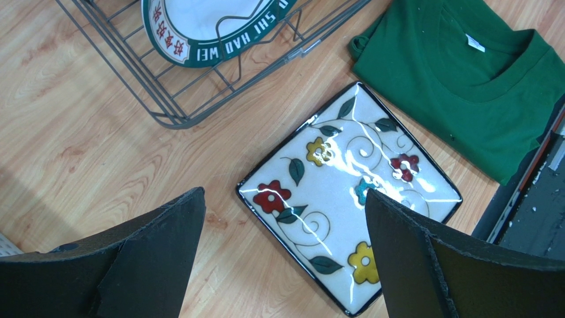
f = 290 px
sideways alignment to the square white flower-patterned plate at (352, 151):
right: 0.082m
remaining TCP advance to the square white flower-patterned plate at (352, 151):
0.161m
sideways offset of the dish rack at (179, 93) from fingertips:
left: 0.131m
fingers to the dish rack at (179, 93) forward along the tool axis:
0.205m
